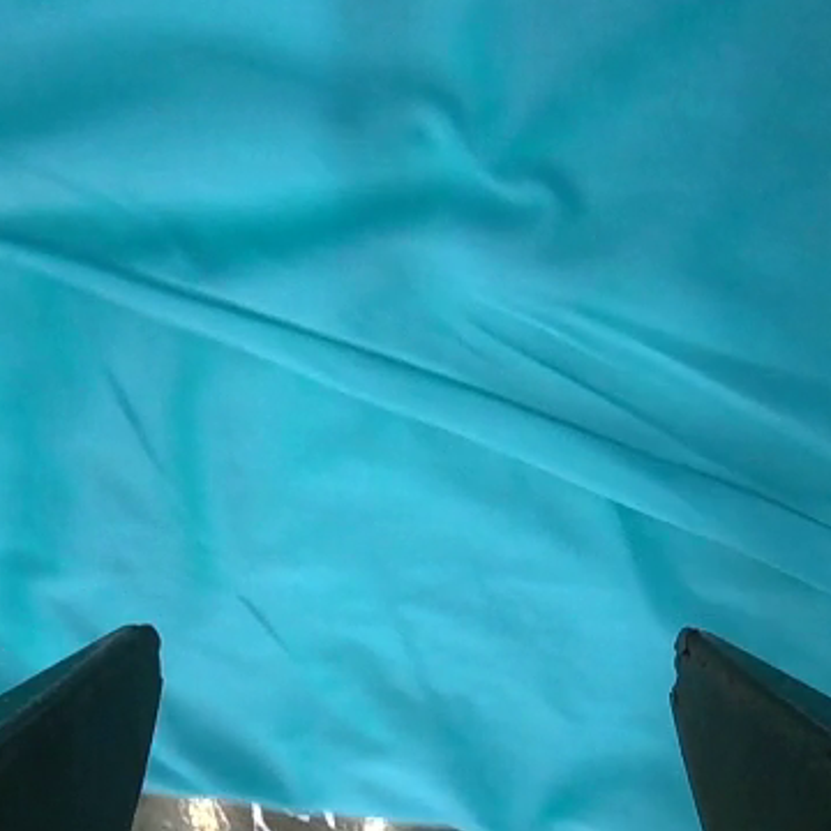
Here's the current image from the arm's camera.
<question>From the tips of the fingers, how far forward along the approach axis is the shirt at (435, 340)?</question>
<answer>About 4.7 in, forward only.</answer>
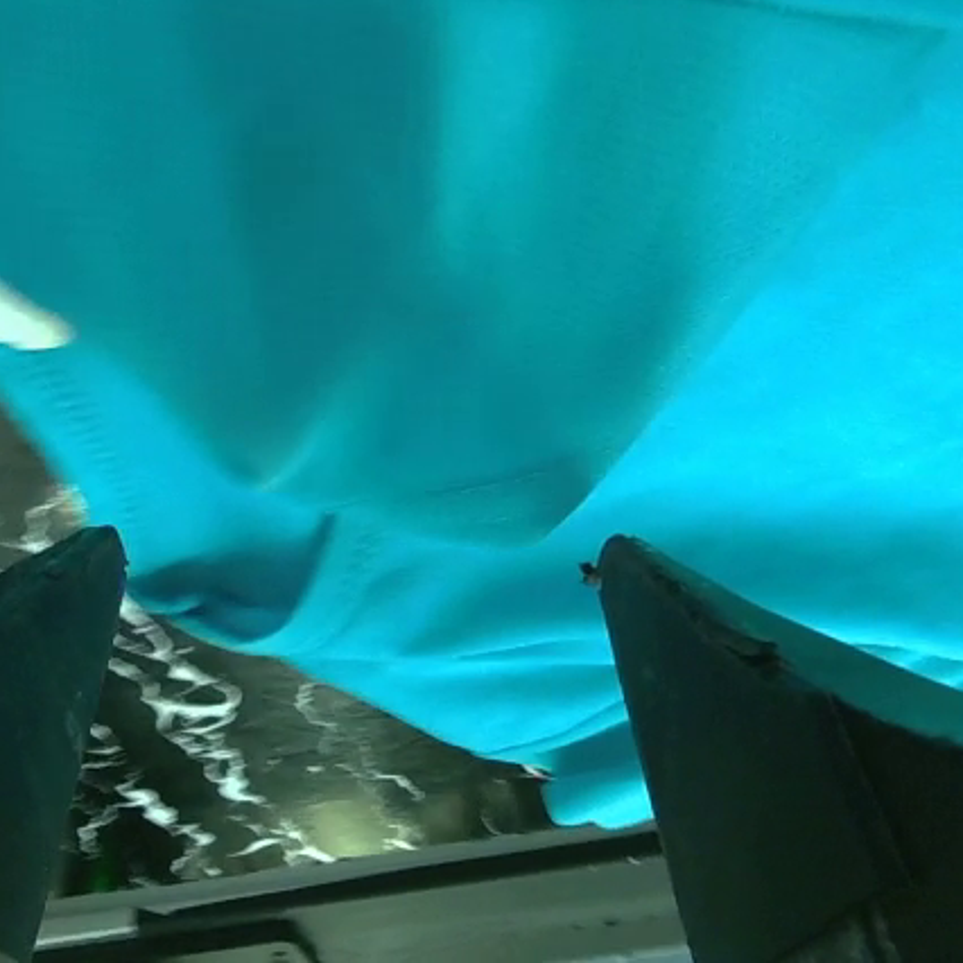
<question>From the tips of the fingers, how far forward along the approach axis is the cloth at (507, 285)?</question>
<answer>About 1.7 in, forward only.</answer>
